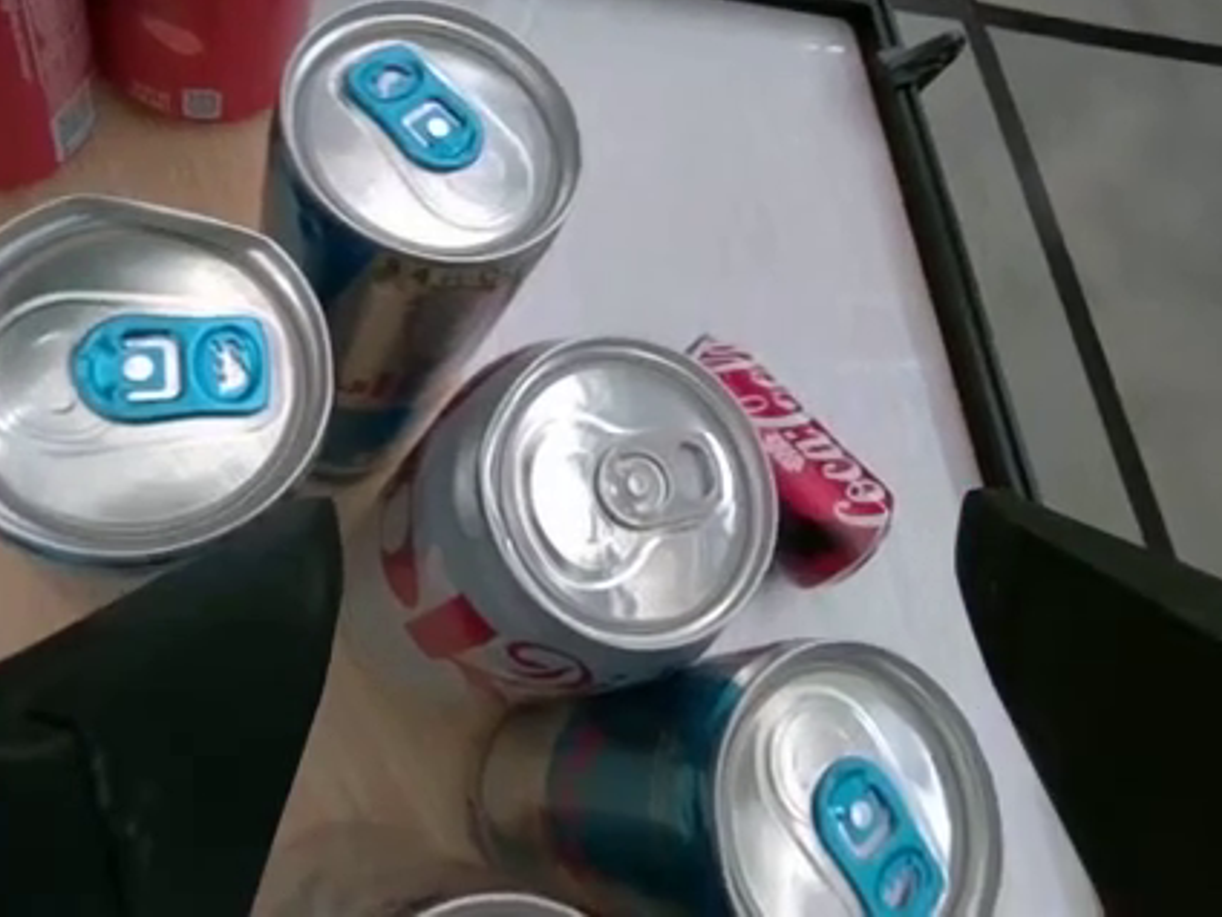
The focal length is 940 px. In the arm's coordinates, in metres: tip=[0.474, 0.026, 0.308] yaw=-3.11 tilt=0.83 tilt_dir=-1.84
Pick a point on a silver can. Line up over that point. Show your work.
Silver can: at (557, 555)
Where the gripper would land: (542, 621)
Offset right in the picture ≈ 0.001 m
Offset up in the picture ≈ 0.010 m
Picture right, in the arm's axes = (cos(yaw), sin(yaw)) = (cos(-3.11), sin(-3.11)) = (-1.000, -0.032)
Picture up, in the arm's axes = (-sin(yaw), cos(yaw)) = (0.032, -1.000)
Move = offset right × picture right + offset up × picture up = 0.001 × (-1.000, -0.032) + 0.010 × (0.032, -1.000) = (-0.001, -0.010) m
Target = tip + move = (0.474, 0.026) + (-0.001, -0.010) = (0.473, 0.016) m
Length of the move = √((-0.001)² + (-0.010)²) = 0.010 m
Lined up before moving (within 0.02 m)? 0.010 < 0.02, so yes
